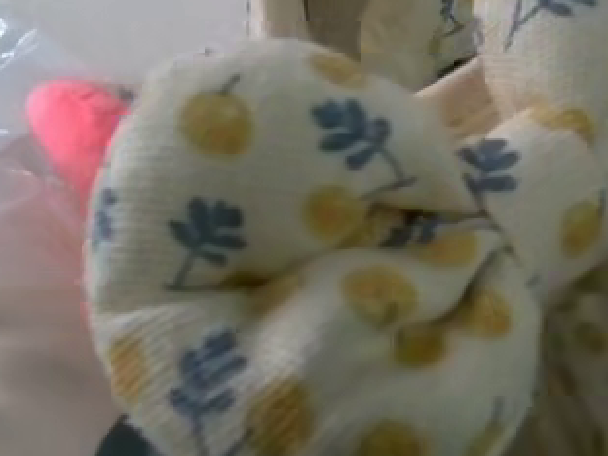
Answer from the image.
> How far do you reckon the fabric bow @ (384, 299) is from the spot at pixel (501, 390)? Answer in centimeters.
1.1 cm
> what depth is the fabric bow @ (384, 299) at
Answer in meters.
0.057 m
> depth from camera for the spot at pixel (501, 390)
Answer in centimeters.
5.5 cm
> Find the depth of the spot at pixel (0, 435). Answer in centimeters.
26.9 cm
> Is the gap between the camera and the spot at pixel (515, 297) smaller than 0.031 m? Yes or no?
no
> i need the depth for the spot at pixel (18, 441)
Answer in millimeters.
269 mm
